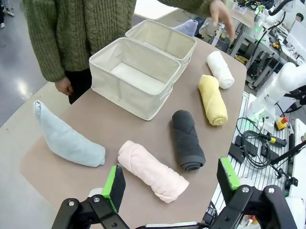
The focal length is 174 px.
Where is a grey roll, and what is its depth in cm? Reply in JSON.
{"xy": [186, 140], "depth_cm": 53.1}
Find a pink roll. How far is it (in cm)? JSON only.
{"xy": [153, 170], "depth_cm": 45.0}
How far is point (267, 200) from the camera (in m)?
0.074
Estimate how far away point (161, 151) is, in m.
0.571
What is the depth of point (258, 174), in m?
0.745
